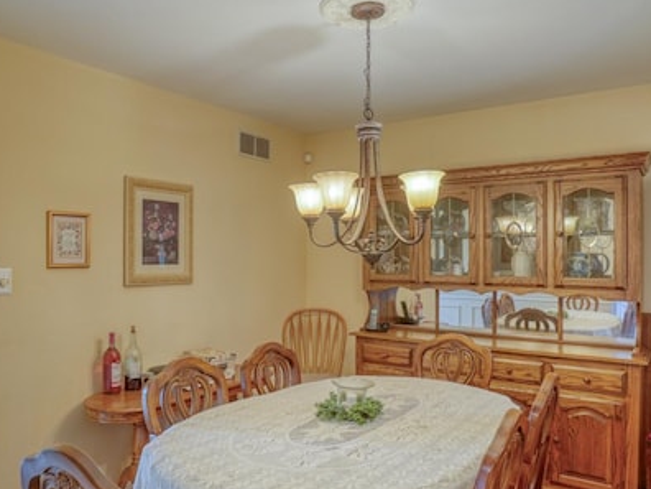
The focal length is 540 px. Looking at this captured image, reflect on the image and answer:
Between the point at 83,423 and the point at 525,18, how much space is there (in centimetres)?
300

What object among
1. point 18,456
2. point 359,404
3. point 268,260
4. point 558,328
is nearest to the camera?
point 359,404

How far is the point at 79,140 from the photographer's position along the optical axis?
2.88 m

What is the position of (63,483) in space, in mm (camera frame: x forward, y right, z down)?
(1012, -521, 473)

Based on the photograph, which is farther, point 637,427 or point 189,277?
point 189,277

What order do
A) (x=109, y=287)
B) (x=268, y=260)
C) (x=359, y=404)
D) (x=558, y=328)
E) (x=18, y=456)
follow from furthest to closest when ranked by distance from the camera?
(x=268, y=260) → (x=558, y=328) → (x=109, y=287) → (x=18, y=456) → (x=359, y=404)

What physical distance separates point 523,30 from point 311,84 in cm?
123

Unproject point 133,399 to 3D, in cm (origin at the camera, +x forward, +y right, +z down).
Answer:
(281, -104, 84)

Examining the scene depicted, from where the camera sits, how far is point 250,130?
406cm

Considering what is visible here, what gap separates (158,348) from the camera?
3286mm

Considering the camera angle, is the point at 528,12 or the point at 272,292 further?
the point at 272,292

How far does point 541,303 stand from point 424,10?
7.22 feet

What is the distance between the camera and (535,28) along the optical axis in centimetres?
256

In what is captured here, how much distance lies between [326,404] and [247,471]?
24.5 inches

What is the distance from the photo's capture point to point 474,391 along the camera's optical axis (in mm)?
2543

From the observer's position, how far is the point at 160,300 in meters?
3.33

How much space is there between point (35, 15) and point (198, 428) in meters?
1.90

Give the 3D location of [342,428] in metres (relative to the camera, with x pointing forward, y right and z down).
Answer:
(1.95, 0.06, 0.68)

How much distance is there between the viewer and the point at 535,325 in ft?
12.2

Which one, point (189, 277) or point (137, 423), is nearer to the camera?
point (137, 423)

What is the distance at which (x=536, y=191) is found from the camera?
3.39 meters

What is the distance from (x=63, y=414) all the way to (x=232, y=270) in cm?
153

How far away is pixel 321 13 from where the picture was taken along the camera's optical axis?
2325mm
